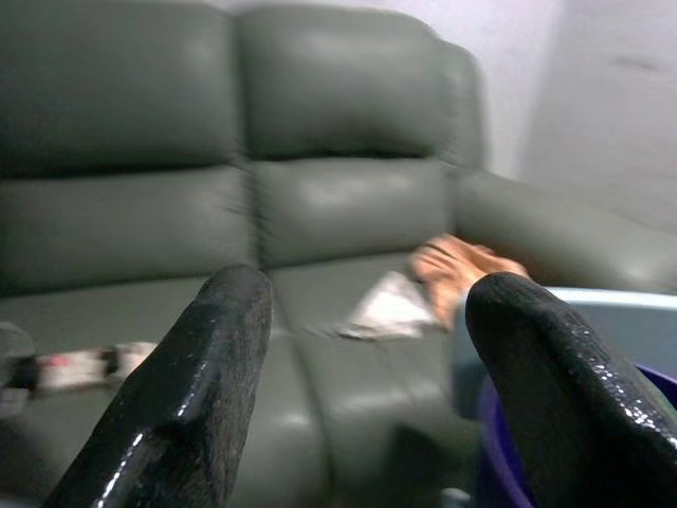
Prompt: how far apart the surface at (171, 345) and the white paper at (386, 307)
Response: 80.0 centimeters

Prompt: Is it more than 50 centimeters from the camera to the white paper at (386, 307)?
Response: Yep

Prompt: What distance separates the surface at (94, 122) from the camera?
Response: 85.8 centimeters

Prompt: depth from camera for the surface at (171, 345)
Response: 6.7 centimeters

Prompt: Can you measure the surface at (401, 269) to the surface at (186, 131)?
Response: 55.8 centimeters

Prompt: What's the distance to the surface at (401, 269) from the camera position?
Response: 99.7 centimeters

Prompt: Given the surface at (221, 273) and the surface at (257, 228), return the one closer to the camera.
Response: The surface at (221, 273)

